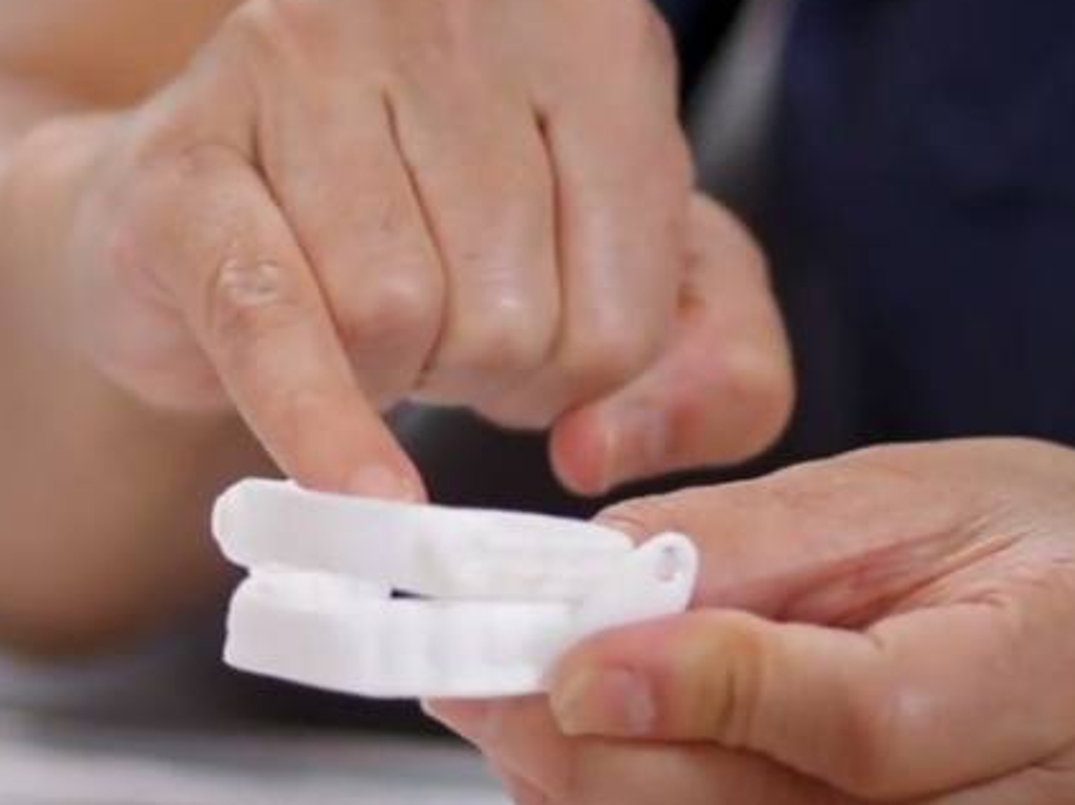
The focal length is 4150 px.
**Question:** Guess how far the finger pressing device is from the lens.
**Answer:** about 23.2 inches

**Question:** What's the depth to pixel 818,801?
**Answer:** about 23.9 inches

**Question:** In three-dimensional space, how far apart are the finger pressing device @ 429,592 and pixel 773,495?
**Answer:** about 2.5 inches

